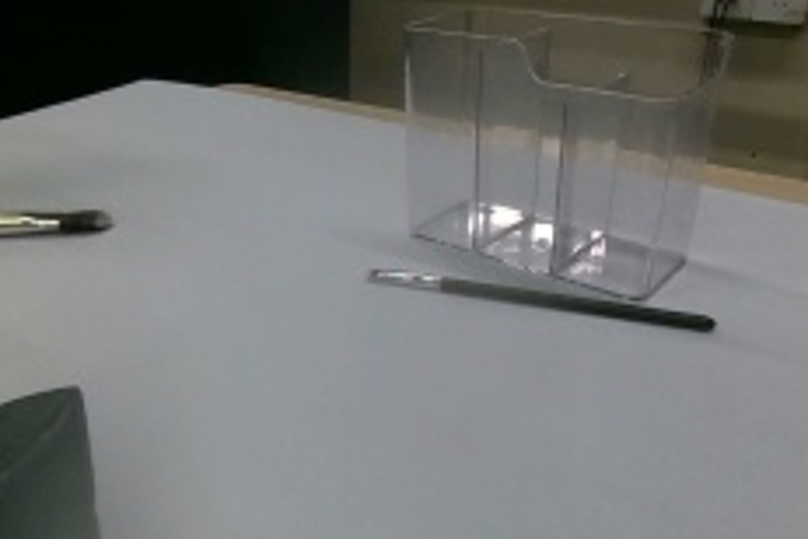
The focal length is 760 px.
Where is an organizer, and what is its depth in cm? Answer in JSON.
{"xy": [557, 103], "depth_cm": 30.1}
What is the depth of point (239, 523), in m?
0.22
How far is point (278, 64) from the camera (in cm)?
142.3
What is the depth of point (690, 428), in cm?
25.2
